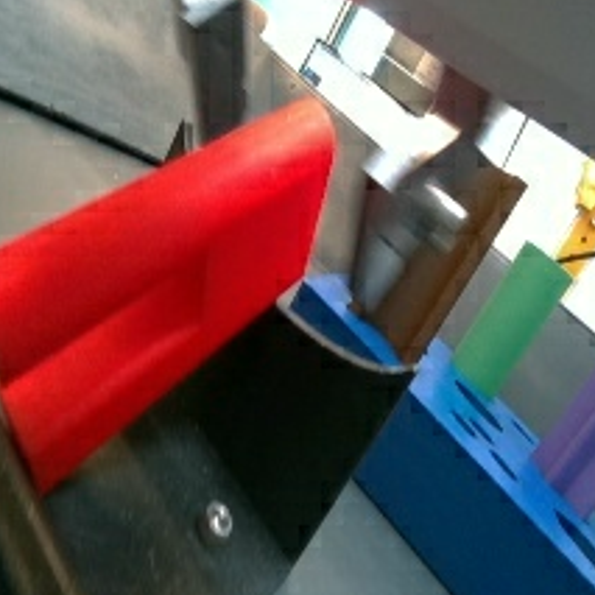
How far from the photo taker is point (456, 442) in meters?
0.228

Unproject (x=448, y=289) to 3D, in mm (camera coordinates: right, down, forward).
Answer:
(85, -4, 253)

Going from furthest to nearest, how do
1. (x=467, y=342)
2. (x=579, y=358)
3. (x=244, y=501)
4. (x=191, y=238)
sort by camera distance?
1. (x=579, y=358)
2. (x=467, y=342)
3. (x=244, y=501)
4. (x=191, y=238)

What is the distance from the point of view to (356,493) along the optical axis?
0.237m

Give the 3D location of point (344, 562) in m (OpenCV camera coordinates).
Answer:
(0.020, 0.085, 0.190)

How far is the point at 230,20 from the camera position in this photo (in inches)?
5.84

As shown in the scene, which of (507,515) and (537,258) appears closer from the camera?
(507,515)

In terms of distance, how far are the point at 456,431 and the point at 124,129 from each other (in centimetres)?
31.2

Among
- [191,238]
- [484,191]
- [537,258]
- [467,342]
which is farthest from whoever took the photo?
[467,342]

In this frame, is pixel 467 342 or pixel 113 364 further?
pixel 467 342

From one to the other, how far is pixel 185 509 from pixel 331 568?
0.236 feet

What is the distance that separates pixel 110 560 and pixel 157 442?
4.2 centimetres

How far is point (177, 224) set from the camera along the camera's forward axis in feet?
0.325

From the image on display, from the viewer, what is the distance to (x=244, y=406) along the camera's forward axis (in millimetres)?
163

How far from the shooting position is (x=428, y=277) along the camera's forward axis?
26.6cm

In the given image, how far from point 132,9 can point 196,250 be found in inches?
14.42

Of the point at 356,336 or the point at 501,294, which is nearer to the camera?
the point at 356,336

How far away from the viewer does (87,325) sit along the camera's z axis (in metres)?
0.090

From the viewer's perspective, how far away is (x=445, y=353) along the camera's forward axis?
40.8 centimetres

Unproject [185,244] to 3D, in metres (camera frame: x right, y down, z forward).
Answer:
(-0.027, -0.009, 0.102)

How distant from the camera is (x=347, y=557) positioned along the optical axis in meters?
0.194

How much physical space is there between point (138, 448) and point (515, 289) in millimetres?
329

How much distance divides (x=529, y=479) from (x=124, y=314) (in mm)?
258
